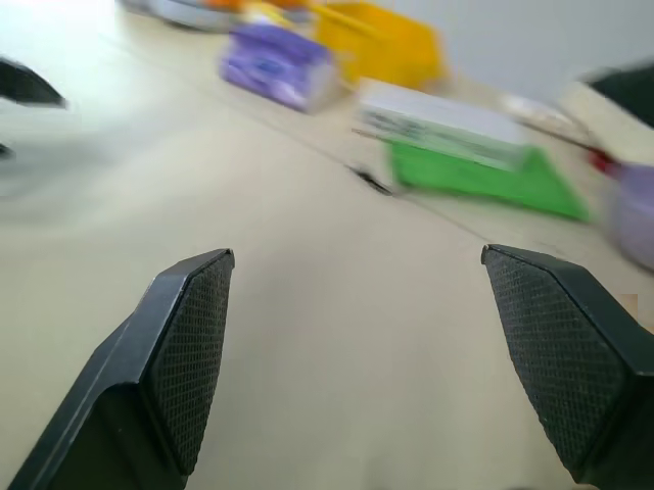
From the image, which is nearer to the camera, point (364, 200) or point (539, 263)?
point (539, 263)

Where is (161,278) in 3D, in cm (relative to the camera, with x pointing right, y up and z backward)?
(-3.0, -0.7, -7.5)

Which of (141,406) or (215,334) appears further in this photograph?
(215,334)

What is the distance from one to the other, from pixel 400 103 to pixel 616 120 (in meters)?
0.258

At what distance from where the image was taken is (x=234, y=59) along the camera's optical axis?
17.79 inches

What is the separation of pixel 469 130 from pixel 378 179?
5.20 inches

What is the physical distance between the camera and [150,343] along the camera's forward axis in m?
0.061

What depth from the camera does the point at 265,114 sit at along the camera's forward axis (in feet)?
1.413

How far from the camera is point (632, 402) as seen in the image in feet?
0.186

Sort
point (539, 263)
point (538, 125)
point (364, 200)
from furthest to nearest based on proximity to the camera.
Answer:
point (538, 125)
point (364, 200)
point (539, 263)

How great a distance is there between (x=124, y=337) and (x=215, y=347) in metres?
0.024

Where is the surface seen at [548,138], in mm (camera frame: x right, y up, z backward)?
(318, 147, -567)

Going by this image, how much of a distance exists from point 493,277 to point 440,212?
0.854 feet

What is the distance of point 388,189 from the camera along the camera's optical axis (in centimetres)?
36.2

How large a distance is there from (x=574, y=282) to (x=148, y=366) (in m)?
0.071

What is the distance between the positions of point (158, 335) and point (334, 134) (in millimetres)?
393

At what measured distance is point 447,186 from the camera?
37.3 centimetres

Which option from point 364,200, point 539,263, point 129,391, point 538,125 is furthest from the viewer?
point 538,125

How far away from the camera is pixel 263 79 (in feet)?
1.453

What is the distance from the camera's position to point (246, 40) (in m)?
0.452

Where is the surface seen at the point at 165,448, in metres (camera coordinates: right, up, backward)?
(-0.025, -0.032, -0.063)

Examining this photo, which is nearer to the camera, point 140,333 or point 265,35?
point 140,333

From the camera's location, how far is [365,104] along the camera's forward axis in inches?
16.57
